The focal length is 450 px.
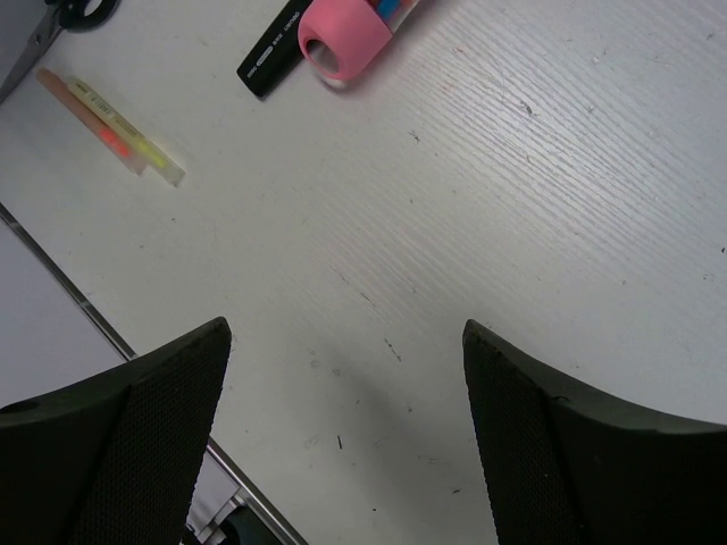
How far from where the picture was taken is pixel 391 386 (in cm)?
27.0

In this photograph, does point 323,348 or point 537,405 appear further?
point 323,348

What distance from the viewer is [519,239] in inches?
9.47

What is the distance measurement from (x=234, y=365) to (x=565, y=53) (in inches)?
10.66

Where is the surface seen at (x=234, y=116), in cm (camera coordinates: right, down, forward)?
(-8.4, -10.6, 28.9)

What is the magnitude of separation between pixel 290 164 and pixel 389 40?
0.301 feet

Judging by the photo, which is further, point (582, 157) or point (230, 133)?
point (230, 133)

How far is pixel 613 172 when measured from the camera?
0.733 feet

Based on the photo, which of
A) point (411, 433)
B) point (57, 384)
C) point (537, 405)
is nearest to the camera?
point (537, 405)

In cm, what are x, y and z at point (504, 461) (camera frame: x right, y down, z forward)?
(3.3, 4.3, 10.4)

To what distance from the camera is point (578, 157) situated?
0.228m

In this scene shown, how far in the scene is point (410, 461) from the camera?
270 mm

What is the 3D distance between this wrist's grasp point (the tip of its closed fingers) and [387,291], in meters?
0.119

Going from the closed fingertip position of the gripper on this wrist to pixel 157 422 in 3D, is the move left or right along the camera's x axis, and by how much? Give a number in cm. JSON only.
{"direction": "left", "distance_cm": 3.9}

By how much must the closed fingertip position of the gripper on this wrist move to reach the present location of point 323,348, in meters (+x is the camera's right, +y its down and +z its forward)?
(-0.019, 0.027, 0.133)

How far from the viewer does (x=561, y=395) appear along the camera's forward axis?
8.4 centimetres

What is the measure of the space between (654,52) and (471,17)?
3.63 inches

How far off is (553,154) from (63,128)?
0.348 m

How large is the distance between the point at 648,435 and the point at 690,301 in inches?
8.17

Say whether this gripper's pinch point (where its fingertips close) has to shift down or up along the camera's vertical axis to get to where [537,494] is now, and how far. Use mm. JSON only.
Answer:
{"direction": "down", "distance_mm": 25}

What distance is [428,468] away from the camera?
0.267 metres

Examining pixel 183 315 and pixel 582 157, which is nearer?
pixel 582 157

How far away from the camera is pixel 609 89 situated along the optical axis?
221mm

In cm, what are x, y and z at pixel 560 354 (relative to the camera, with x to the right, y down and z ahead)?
(10.6, 4.1, 23.8)

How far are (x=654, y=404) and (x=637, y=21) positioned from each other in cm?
19.2

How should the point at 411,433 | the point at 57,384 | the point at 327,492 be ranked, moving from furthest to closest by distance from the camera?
1. the point at 57,384
2. the point at 327,492
3. the point at 411,433

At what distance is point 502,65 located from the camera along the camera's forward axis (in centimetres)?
23.6
